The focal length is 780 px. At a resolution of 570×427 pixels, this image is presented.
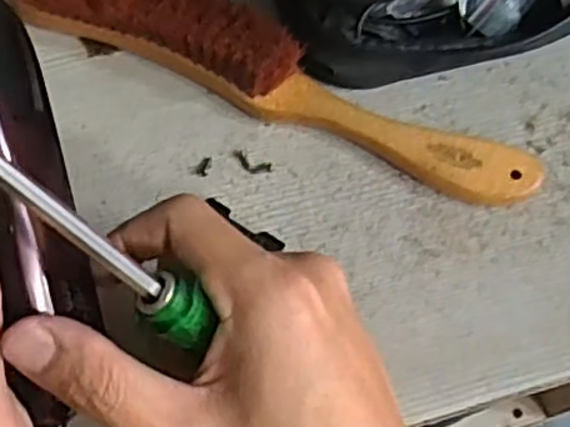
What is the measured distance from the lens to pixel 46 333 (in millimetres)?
239

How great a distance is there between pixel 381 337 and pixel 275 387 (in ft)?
0.312

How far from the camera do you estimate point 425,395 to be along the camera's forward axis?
1.051ft

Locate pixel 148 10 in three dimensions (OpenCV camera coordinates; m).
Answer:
(-0.062, -0.092, 0.341)

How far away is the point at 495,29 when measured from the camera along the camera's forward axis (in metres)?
0.357

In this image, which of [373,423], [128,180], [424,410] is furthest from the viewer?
[128,180]

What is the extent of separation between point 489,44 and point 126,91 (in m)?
0.171

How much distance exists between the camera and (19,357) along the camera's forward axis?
0.780 feet

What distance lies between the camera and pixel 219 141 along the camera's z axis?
1.185 ft

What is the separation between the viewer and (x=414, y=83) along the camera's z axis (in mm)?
376

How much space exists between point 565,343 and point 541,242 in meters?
0.044

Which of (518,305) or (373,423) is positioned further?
(518,305)

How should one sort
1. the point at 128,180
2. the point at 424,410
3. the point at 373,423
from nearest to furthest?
1. the point at 373,423
2. the point at 424,410
3. the point at 128,180

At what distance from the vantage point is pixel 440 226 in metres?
0.348

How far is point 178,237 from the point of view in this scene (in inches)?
10.31

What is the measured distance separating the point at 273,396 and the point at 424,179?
144 mm

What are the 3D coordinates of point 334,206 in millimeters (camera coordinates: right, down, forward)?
(22, -4, 351)

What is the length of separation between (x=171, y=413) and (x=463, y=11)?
0.225 metres

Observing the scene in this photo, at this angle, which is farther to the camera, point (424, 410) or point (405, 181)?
point (405, 181)

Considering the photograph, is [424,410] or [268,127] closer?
[424,410]

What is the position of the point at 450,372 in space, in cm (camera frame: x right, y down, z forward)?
(6.6, 6.3, 32.5)

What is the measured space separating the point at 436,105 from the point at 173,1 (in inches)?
5.29

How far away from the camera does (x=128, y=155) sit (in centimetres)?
35.8
